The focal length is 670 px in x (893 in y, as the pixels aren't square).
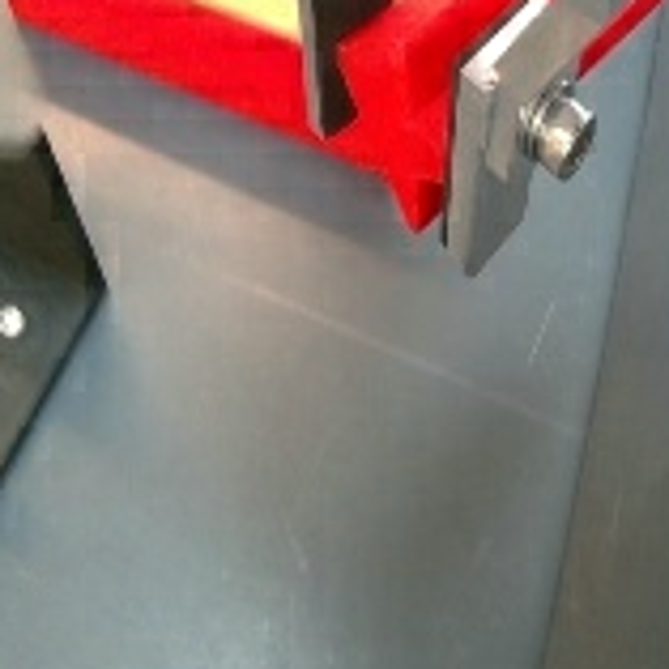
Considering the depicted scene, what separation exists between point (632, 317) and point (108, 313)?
0.22m

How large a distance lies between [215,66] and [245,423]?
0.14 m

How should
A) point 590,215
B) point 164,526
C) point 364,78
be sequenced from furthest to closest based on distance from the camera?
1. point 590,215
2. point 164,526
3. point 364,78

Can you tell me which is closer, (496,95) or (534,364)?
(496,95)

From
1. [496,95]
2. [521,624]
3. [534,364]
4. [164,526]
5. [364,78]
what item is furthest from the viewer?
[534,364]

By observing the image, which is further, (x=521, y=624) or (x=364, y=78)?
(x=521, y=624)

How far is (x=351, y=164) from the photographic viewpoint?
1.062ft

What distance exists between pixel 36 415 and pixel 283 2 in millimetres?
169

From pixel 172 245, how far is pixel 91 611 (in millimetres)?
123

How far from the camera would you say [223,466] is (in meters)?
0.27

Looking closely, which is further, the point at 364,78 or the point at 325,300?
the point at 325,300

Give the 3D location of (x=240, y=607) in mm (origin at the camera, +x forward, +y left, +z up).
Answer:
(243, 33, -73)

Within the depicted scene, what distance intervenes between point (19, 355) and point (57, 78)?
0.13 metres

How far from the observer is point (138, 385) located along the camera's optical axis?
280mm

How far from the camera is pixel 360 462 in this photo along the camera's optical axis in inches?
10.35

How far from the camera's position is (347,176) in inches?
12.64

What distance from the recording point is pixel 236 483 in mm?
262

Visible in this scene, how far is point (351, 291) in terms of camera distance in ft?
0.97

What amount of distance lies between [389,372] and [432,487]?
0.04m

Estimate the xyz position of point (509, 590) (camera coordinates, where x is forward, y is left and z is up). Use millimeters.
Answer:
(241, -64, -70)

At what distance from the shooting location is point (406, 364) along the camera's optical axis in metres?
0.28

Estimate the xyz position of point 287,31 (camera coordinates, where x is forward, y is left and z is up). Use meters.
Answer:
(0.290, 0.020, 0.100)

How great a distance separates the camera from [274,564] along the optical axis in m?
0.25
